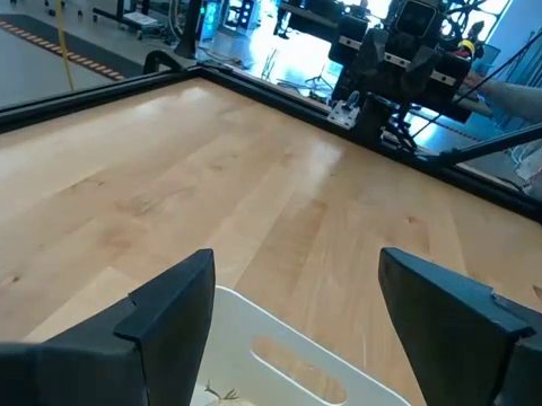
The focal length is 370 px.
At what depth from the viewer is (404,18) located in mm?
508

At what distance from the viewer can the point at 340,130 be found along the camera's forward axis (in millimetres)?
724

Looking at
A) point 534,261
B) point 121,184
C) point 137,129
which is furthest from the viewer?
point 534,261

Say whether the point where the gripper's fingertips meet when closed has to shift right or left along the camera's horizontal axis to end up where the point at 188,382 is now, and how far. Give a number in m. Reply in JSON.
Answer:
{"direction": "left", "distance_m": 0.026}

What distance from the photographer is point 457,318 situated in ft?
0.236

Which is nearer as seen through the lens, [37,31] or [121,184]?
[121,184]

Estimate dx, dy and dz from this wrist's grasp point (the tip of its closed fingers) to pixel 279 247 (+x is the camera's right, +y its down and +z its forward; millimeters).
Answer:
(1, 26, 266)

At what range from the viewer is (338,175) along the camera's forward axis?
1.878 ft

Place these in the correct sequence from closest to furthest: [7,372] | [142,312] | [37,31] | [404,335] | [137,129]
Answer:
1. [7,372]
2. [142,312]
3. [404,335]
4. [137,129]
5. [37,31]

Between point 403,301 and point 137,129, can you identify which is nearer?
point 403,301

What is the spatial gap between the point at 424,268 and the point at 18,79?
117.40 inches

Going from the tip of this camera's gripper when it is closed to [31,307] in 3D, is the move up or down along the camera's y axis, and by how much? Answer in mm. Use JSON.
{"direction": "down", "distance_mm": 49}

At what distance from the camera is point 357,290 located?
0.361 metres

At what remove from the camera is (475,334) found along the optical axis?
0.219 ft

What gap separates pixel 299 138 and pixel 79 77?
2631mm

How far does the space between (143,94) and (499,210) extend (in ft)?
2.168

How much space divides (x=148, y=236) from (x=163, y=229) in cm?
1.8

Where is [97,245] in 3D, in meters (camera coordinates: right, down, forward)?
(-0.144, 0.035, 0.299)

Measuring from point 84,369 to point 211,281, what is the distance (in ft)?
0.192

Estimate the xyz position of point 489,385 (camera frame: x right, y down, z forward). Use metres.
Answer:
(0.038, 0.032, 0.064)

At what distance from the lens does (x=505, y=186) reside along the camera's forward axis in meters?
0.734

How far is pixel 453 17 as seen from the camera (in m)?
0.522

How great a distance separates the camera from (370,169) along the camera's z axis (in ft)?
2.094

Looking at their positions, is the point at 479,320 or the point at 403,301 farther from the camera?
the point at 403,301

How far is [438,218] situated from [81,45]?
3619mm

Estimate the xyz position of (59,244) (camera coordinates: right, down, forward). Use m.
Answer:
(-0.170, 0.033, 0.287)

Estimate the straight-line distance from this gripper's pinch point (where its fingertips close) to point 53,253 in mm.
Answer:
245
